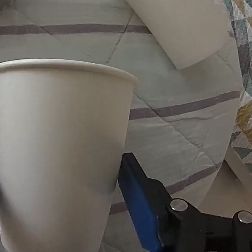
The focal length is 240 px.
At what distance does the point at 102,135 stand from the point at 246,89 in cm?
86.9

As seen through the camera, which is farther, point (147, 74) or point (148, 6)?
point (147, 74)

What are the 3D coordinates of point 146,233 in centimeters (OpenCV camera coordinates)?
(1.0, 3.9, 8.4)

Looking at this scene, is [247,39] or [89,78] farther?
[247,39]

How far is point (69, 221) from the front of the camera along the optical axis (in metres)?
0.093

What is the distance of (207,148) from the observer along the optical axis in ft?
0.682

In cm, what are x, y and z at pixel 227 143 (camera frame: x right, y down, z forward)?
(10.3, 1.9, 22.8)

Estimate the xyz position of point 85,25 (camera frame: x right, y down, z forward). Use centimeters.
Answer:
(-2.8, -7.5, 16.9)

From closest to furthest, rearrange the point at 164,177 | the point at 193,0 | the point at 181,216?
the point at 181,216
the point at 193,0
the point at 164,177

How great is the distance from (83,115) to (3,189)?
4.8 centimetres

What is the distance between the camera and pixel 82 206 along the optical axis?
95 millimetres

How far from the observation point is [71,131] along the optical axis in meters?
0.086

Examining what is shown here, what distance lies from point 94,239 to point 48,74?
3.16 inches

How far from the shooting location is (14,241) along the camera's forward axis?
93 mm

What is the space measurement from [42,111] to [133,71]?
11.1cm

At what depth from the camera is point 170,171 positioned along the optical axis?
0.184 meters

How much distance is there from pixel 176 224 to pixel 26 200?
0.057m

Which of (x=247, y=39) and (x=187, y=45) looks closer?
(x=187, y=45)

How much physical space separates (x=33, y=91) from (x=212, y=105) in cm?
17.5

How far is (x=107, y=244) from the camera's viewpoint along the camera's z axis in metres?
0.156

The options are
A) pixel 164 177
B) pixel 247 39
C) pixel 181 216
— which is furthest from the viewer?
pixel 247 39

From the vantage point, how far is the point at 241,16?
35.26 inches

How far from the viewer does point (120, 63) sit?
176mm
